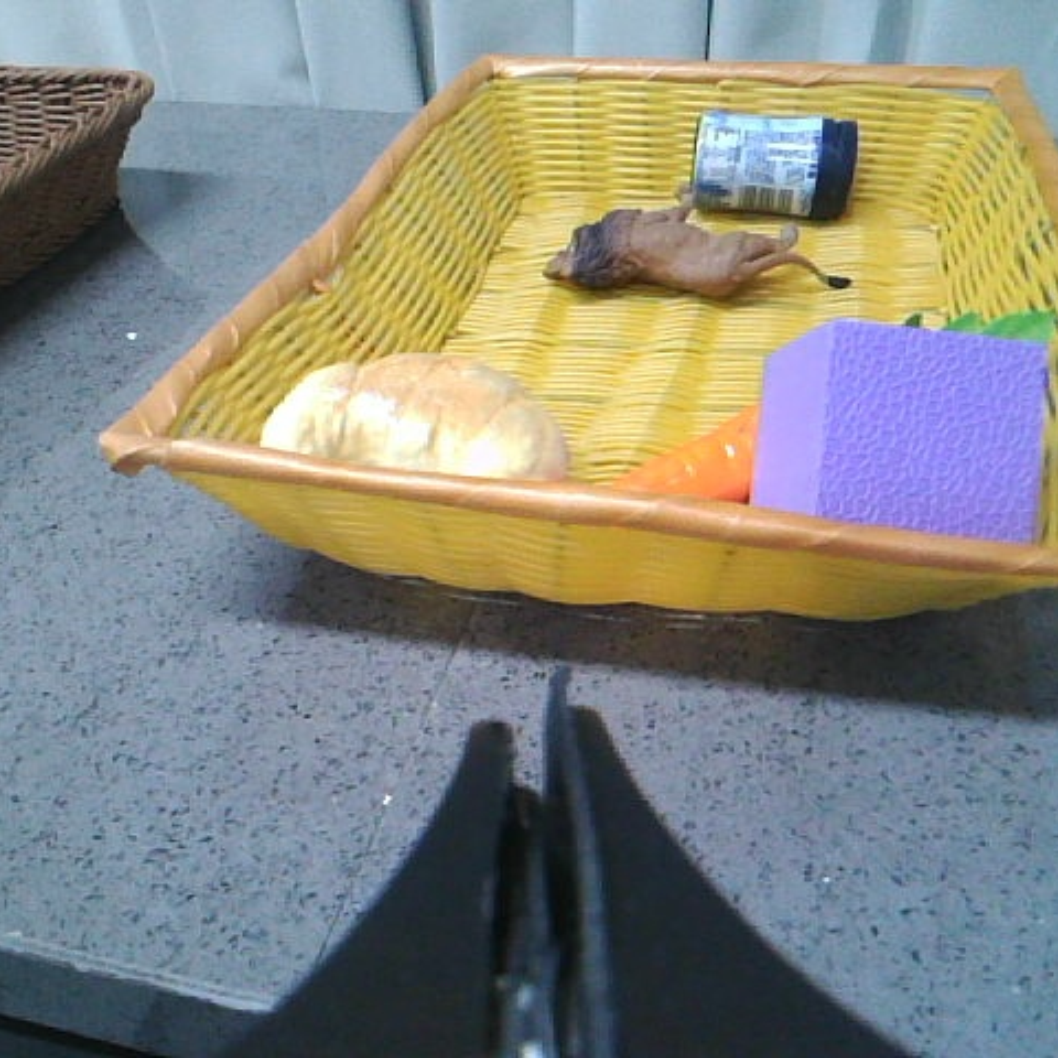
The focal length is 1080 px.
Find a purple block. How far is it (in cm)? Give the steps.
Position in the image: (909, 428)
Endpoints: (763, 410), (1041, 443)
Size in the image = √((1041 - 763)² + (443 - 410)²) = 280 px
True size ≈ 7.8 cm
Distance = focal length × true size / size in the image = 1080 × 7.8 / 280 = 30.1 cm
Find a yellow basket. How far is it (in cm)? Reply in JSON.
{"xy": [968, 219], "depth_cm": 50.6}
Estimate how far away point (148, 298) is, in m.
0.549
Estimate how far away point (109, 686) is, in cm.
33.4
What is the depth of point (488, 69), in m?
0.577
